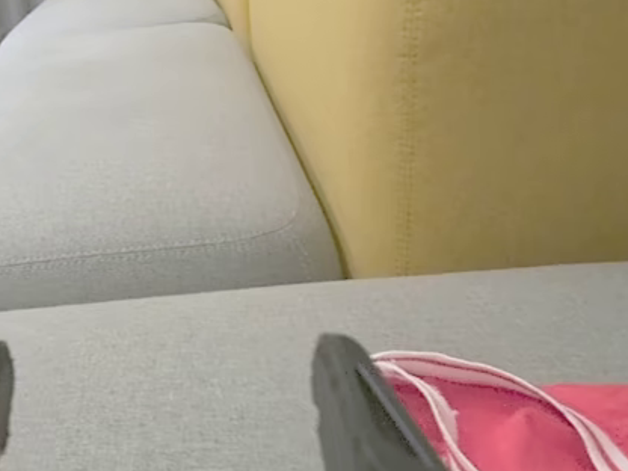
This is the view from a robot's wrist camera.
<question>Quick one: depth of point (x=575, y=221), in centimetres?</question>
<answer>Around 62.4 cm.</answer>
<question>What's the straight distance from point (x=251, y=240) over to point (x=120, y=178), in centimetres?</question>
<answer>Around 15.7 cm.</answer>
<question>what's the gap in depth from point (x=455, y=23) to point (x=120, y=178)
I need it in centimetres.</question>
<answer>Around 16.3 cm.</answer>
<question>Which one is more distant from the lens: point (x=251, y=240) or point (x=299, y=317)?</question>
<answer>Point (x=251, y=240).</answer>
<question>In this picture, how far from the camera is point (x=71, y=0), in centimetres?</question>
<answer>Around 222.7 cm.</answer>
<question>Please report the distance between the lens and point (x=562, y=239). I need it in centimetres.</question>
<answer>Around 62.9 cm.</answer>
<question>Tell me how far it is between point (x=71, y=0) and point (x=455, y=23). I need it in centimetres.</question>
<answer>Around 194.8 cm.</answer>
